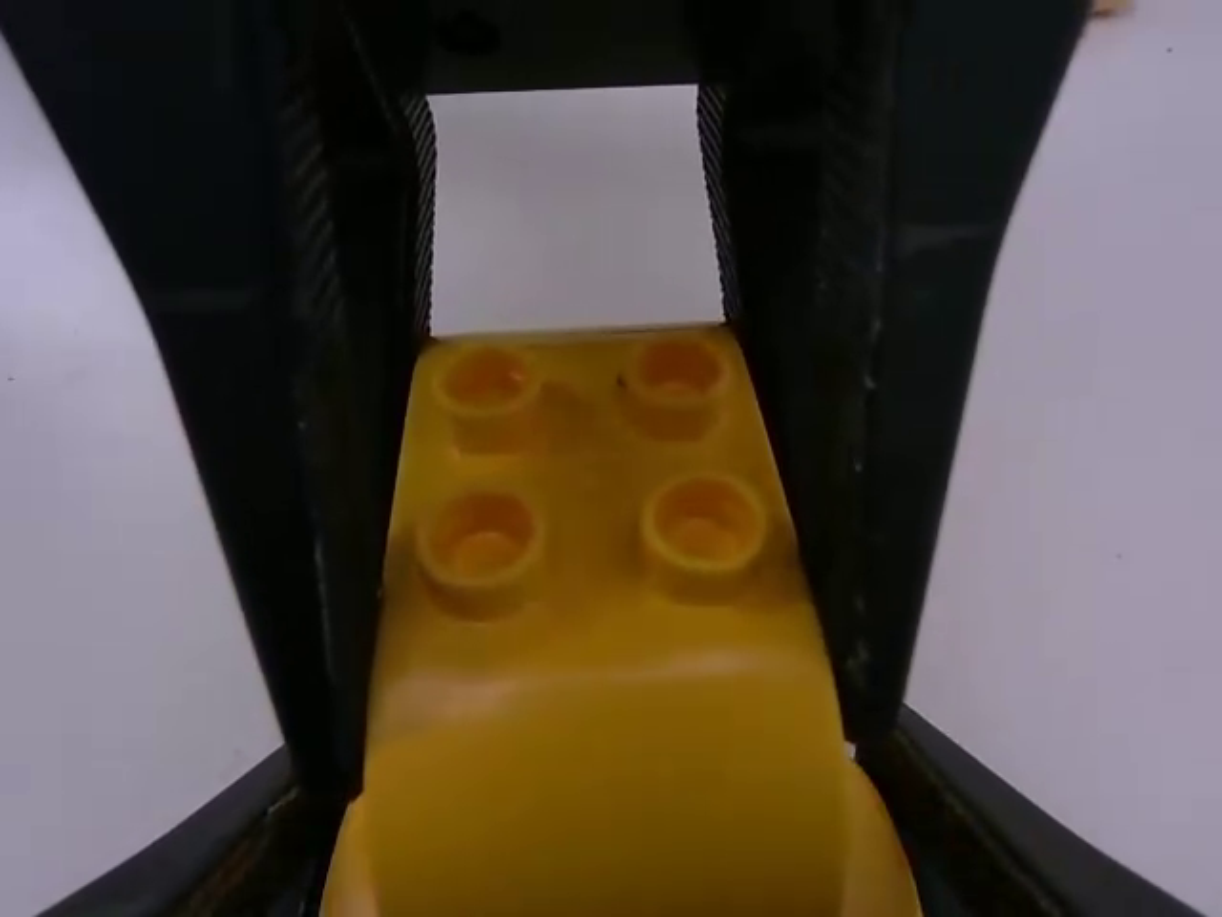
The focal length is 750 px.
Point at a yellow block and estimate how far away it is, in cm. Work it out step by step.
Position in the image: (604, 717)
Edge pixels: (382, 622), (816, 622)
Size in the image = 816 − 382 = 434 px
Actual size ≈ 3.4 cm
Depth = focal length × actual size ÷ size in the image = 750 × 3.4 ÷ 434 = 5.9 cm
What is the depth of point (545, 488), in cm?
6.7
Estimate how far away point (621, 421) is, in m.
0.071
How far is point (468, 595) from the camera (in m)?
0.058
